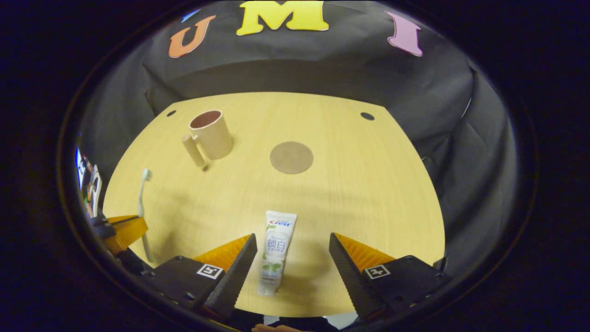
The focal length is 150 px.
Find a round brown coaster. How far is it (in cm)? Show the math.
Location: (291, 157)
Endpoints: (269, 157), (313, 157)
Size in pixels = 313 - 269 = 44 px
Physical size ≈ 9.3 cm
Distance = focal length * physical size / size in pixels = 150 * 9.3 / 44 = 31.7 cm
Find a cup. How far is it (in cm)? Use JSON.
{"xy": [209, 135], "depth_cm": 24.3}
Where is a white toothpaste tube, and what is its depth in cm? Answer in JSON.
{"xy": [275, 251], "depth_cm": 16.8}
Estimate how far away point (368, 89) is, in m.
0.465
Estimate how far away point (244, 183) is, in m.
0.268
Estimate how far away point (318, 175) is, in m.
0.284
